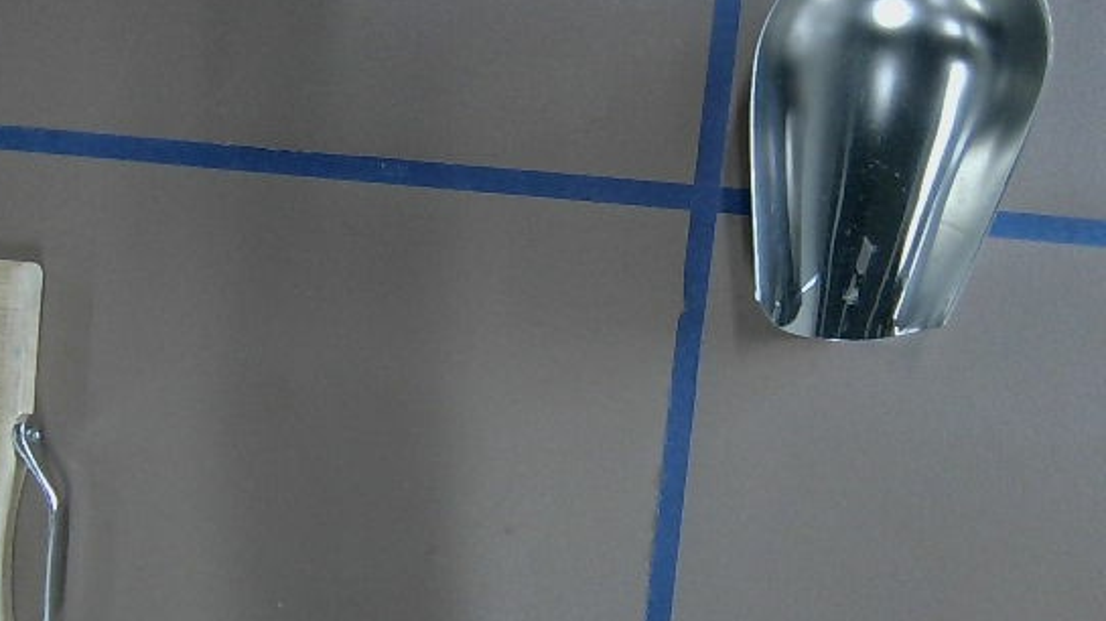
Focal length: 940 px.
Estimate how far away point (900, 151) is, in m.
0.333
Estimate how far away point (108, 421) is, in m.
0.386
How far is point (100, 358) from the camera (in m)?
0.385
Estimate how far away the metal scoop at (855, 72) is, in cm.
32.2
